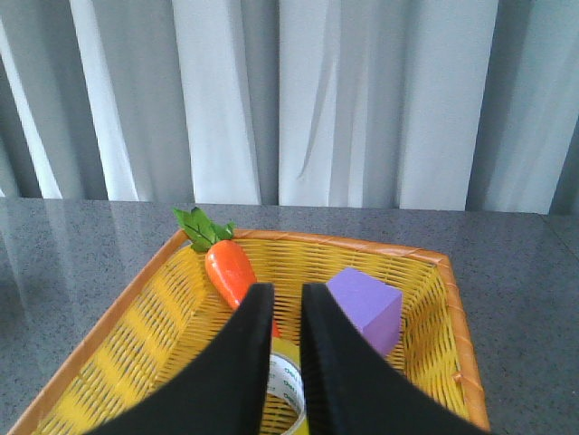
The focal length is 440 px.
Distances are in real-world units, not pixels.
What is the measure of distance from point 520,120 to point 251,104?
1.182ft

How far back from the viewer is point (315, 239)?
0.470 m

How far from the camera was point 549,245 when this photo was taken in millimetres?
589

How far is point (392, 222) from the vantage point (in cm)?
63.5

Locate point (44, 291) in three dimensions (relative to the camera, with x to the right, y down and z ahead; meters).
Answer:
(-0.274, 0.096, 0.509)

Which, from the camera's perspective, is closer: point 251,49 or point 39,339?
point 39,339

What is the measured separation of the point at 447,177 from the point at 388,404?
622 mm

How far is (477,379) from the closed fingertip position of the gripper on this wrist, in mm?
256

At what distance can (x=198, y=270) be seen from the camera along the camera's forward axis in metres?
0.472

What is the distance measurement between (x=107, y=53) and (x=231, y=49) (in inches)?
6.21

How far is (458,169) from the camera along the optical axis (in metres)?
0.633

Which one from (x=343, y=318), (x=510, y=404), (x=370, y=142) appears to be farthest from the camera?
(x=370, y=142)

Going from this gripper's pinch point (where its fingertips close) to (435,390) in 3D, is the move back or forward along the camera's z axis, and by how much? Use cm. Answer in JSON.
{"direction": "forward", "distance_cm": 23.3}

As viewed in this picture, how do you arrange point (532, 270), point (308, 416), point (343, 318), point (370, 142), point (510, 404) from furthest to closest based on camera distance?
point (370, 142), point (532, 270), point (510, 404), point (343, 318), point (308, 416)

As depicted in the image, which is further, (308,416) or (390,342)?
(390,342)

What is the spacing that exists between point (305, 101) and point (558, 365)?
1.330ft

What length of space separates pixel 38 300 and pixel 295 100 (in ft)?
1.278

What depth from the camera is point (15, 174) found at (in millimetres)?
713

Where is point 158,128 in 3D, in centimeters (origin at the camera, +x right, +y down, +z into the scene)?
(-18.9, -11.6, 66.0)

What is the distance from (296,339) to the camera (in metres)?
0.084

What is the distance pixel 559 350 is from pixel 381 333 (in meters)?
0.189

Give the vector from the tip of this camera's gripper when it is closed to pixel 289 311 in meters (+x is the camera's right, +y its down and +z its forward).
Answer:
(-0.002, -0.009, -0.019)

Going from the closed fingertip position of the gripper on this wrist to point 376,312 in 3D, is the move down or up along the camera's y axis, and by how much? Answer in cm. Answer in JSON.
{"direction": "down", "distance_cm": 5.5}

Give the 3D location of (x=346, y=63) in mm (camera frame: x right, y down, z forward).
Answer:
(75, -181, 566)

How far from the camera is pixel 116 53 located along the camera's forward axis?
575 millimetres

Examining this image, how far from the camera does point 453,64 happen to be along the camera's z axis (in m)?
0.561

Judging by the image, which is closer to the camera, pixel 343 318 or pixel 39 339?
pixel 343 318
